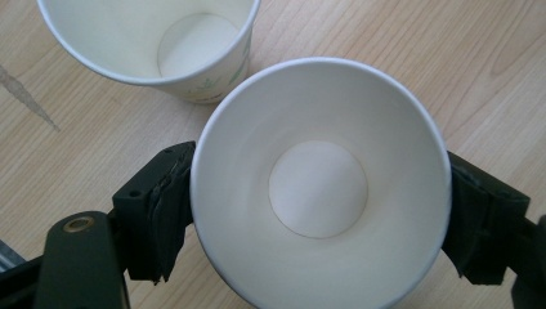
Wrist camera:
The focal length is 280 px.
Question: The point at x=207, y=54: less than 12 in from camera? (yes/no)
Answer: yes

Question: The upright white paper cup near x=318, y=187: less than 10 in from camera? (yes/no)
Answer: yes

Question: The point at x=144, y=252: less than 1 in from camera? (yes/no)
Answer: no

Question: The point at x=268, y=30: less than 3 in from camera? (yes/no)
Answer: no

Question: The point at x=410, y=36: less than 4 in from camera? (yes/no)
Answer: no

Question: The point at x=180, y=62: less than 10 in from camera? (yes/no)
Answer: yes

